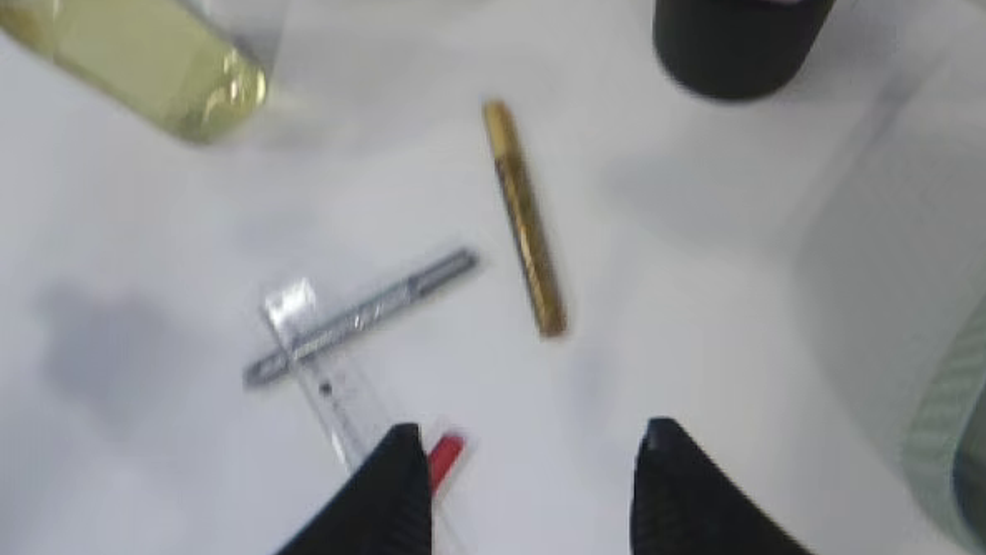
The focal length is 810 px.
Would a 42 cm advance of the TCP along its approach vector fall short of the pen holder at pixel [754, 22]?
No.
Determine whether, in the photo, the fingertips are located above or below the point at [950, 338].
The fingertips appear below the point at [950, 338] in the photo.
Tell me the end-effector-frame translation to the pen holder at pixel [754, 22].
Go 9.5 cm right, 2.9 cm up and 23.6 cm forward.
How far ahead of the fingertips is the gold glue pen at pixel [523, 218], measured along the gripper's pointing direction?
Approx. 27.7 cm.
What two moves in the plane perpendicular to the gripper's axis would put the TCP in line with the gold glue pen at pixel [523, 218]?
Move 0.3 cm right and 6.9 cm down.
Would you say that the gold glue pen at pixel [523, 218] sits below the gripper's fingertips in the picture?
No.
